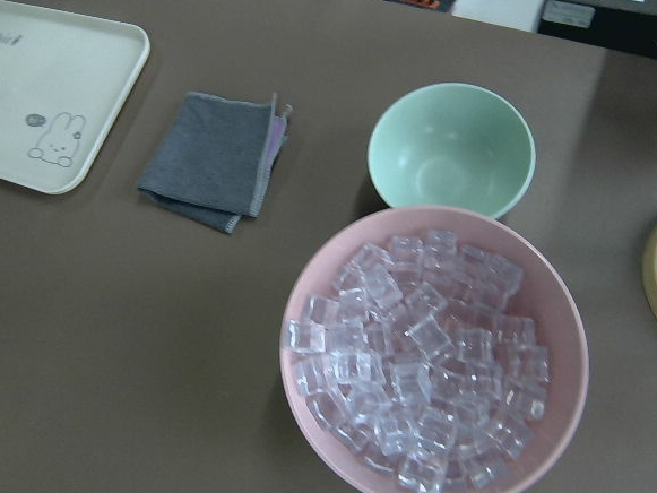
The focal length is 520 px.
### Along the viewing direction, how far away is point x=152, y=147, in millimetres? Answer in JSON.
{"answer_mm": 558}

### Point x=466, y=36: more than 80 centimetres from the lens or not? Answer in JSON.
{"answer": false}

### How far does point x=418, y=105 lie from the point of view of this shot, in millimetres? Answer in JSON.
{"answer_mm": 473}

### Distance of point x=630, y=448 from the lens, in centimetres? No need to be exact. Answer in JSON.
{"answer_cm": 39}

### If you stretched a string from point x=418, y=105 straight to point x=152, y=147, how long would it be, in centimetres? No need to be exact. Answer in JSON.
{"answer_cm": 28}

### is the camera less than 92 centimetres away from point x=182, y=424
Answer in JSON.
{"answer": true}

